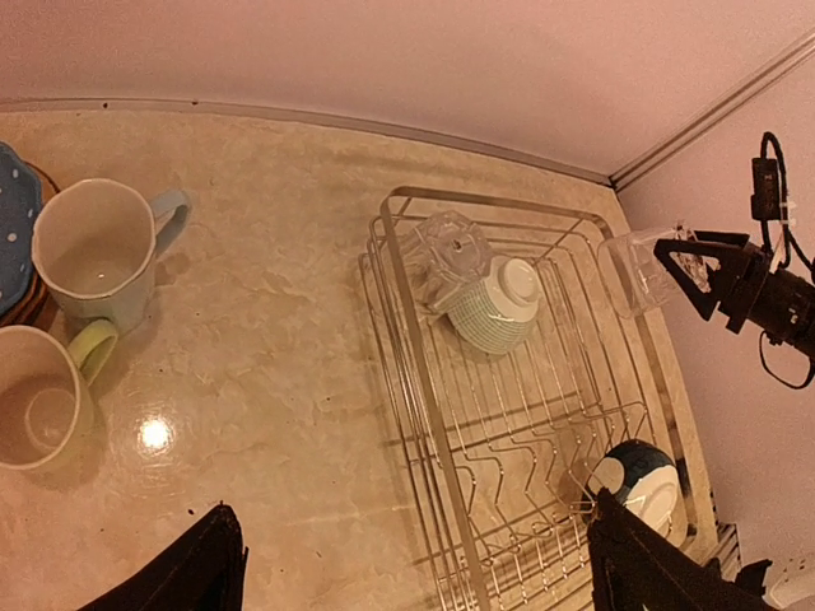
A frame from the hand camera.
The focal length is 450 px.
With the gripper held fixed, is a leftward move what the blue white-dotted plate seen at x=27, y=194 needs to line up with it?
No
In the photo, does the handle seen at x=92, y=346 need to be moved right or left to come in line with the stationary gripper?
Right
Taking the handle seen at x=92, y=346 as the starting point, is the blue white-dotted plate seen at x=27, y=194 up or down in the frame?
Up
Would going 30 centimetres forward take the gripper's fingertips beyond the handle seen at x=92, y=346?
Yes
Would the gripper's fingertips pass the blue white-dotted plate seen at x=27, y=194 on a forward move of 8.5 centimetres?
No
